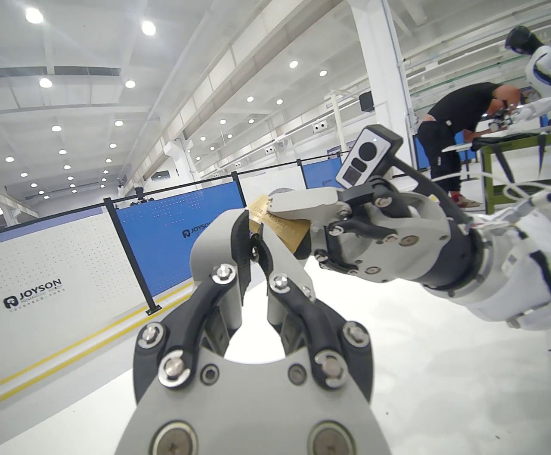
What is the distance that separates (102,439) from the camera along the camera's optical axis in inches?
11.15

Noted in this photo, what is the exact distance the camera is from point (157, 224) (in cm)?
206.4

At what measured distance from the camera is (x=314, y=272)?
636 mm

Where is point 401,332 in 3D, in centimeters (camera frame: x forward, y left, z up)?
(34.1, -24.2, -17.6)

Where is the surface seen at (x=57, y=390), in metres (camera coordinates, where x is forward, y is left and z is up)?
(1.196, 1.346, -1.056)

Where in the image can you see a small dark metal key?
(256, 253)

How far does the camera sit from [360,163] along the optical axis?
0.688 ft

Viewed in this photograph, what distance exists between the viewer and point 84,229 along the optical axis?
167.0cm

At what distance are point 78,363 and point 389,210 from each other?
219.5 cm

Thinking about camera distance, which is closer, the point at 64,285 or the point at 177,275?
the point at 64,285

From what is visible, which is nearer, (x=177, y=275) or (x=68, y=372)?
(x=68, y=372)

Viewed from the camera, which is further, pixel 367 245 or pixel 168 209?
pixel 168 209

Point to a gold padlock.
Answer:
(282, 233)

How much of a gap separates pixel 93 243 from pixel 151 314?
82.3 centimetres

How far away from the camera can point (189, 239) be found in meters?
2.282

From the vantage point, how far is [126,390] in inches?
14.88

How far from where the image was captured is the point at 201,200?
2.376 m

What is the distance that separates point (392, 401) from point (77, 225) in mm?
2204

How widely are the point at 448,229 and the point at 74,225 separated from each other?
2.231m
